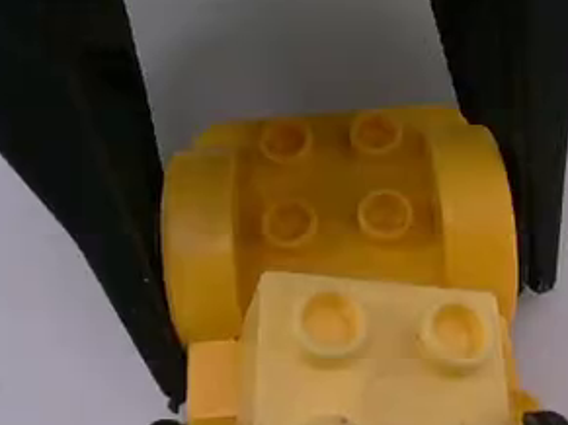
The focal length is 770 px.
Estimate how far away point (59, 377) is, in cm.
14.1
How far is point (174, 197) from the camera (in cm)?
11.4
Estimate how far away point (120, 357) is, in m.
0.143
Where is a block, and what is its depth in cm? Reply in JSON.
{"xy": [393, 195], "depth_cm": 12.1}
